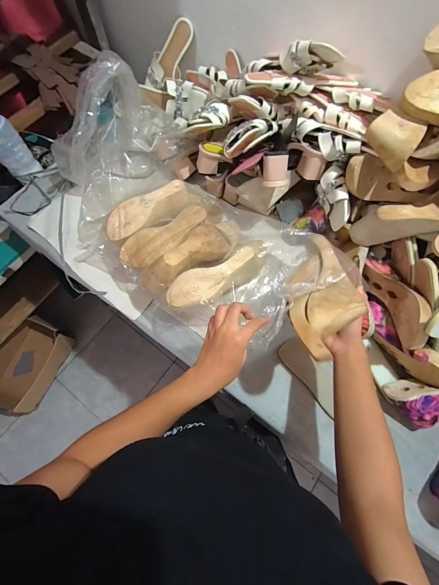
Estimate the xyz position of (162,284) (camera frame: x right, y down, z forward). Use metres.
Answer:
(-0.109, -0.015, 0.514)

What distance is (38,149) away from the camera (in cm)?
91.1

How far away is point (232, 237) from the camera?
66.2 centimetres

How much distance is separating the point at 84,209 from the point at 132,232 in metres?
0.156

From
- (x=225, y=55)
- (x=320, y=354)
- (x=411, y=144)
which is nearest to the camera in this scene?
(x=320, y=354)

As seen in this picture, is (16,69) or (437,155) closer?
(437,155)

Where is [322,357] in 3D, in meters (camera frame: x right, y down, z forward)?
(0.138, 0.088, 0.361)

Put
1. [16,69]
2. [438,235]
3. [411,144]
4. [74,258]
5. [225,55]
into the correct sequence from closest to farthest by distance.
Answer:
[411,144], [438,235], [74,258], [225,55], [16,69]

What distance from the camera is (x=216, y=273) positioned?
538 millimetres

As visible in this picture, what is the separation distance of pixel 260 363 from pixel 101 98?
66.4 centimetres

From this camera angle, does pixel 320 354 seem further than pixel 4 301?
No

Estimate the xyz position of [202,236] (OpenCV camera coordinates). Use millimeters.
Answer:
(-36, -119, 570)

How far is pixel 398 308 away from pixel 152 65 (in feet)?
3.005

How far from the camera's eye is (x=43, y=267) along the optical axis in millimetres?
1201

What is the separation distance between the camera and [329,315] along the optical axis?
0.404m

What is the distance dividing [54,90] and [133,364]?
3.854 feet

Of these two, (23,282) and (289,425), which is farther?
(23,282)

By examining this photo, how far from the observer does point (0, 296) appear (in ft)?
3.823

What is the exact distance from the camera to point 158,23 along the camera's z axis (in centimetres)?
90.0

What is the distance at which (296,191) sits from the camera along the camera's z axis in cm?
67.6

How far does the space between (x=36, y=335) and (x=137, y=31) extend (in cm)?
137.6

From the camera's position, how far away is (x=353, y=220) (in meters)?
0.614

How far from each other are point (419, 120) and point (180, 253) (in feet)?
1.512
